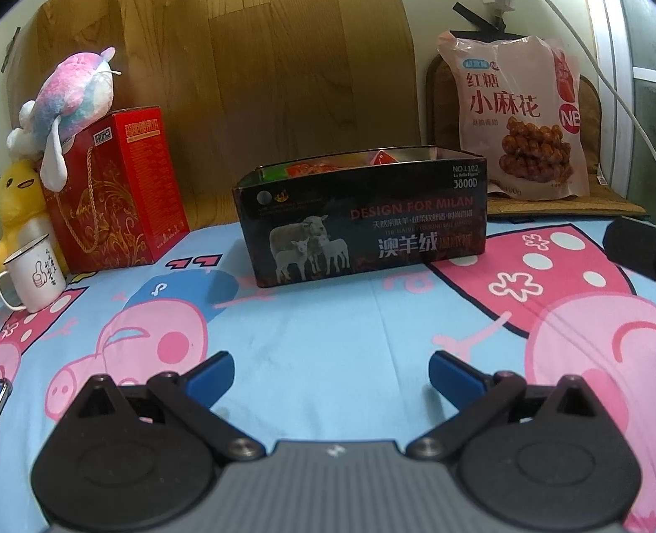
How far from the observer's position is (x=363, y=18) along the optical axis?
1.003 feet

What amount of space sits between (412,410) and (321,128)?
1.216 feet

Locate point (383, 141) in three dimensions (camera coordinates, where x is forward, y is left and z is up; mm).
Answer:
(412, -78, 179)

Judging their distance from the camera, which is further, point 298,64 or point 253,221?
point 298,64

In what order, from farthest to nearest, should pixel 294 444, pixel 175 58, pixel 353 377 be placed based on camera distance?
pixel 175 58, pixel 353 377, pixel 294 444

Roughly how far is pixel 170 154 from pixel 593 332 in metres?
0.524

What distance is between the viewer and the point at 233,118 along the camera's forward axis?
379 millimetres

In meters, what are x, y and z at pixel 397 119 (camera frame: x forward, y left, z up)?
(0.393, -0.096, 0.206)

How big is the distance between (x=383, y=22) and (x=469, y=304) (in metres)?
0.364

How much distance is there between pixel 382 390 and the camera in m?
0.146

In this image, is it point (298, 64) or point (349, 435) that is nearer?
point (349, 435)

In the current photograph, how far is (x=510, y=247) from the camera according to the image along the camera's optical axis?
247mm

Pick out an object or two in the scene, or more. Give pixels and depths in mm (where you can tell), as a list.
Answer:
- red gift box [119, 187]: 297 mm
- wooden board [245, 70]: 344 mm
- pastel plush toy [69, 99]
- black cardboard box [366, 221]: 226 mm
- large pink snack bag [520, 120]: 300 mm
- white mug [32, 279]

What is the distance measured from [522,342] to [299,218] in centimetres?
17.0

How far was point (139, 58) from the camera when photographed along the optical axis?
1.053 feet

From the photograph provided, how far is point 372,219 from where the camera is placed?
0.226 m

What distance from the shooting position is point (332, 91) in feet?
1.195

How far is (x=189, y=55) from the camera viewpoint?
327 millimetres
